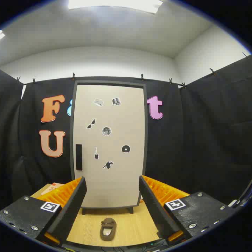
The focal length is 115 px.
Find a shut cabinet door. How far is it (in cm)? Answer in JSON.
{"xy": [109, 140], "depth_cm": 54.2}
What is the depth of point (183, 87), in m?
1.09
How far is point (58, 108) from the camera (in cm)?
109.0
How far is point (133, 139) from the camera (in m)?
0.55
